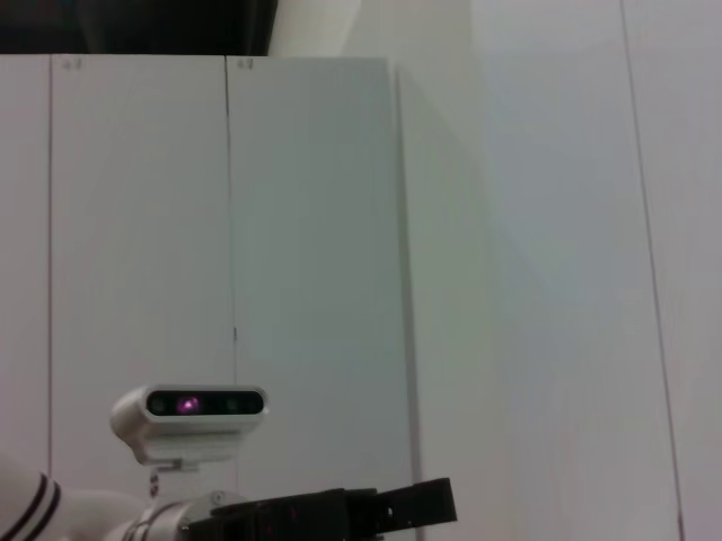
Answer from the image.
Please estimate how far pixel [9, 186] lies from pixel [561, 147]. Use centimeters.

93.2

What's the camera depth reading for pixel [700, 244], in centimeters?

59.8

Any idea how far pixel [281, 120] is from pixel [481, 225], in centimeters?

49.2

From where this photo was taken, how far away is pixel [538, 317], in centimeters?

86.8

How much is the distance from pixel [538, 317] to pixel [389, 185], in centimeters?

54.9

